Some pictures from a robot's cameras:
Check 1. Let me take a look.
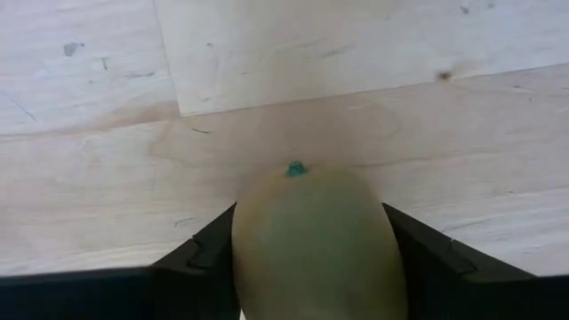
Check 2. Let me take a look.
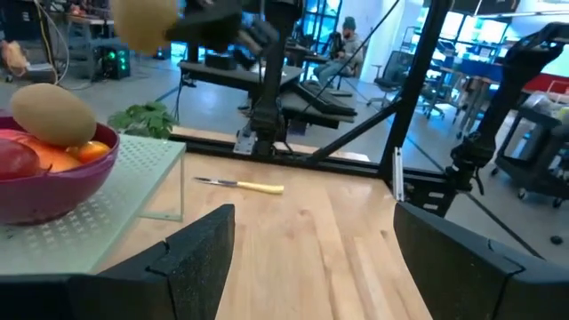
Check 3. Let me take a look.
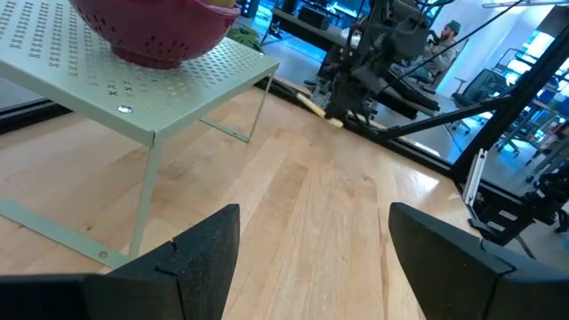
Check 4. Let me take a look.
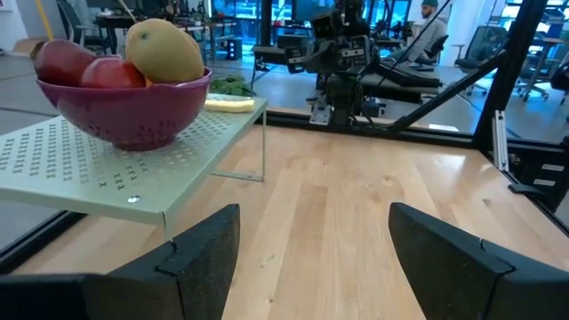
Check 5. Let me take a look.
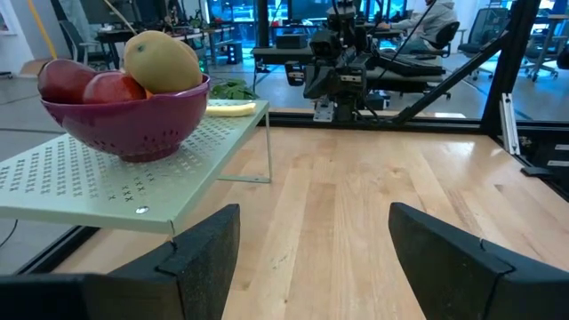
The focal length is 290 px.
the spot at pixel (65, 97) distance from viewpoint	24.0 cm.
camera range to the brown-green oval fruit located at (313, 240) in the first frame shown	7.4 cm.
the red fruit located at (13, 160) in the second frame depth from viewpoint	21.4 cm.
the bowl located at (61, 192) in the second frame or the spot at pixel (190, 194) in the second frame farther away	The spot at pixel (190, 194) in the second frame.
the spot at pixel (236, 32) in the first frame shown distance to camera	9.7 cm.
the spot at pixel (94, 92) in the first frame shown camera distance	9.9 cm.
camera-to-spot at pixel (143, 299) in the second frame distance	5.2 cm.
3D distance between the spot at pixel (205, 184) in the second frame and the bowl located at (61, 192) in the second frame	43.6 cm.
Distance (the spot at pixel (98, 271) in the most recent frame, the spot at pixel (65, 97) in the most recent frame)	23.0 cm.
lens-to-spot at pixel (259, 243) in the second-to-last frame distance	39.6 cm.
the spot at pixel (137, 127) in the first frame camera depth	10.3 cm.
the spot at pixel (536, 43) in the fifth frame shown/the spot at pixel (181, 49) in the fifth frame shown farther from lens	The spot at pixel (536, 43) in the fifth frame shown.
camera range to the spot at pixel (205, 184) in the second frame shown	66.5 cm.
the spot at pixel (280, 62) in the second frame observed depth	70.9 cm.
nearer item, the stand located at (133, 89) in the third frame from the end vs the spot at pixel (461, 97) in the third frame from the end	The stand located at (133, 89) in the third frame from the end.
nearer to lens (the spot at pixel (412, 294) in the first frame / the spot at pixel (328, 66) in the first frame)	The spot at pixel (412, 294) in the first frame.
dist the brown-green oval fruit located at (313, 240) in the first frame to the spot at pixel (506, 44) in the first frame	10.1 cm.
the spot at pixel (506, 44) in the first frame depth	10.4 cm.
